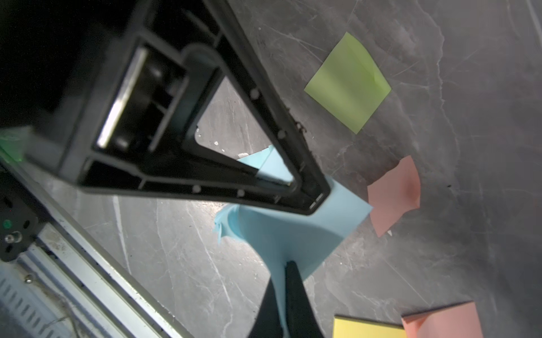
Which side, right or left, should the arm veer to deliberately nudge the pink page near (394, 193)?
right
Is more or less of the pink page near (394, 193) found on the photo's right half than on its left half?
more
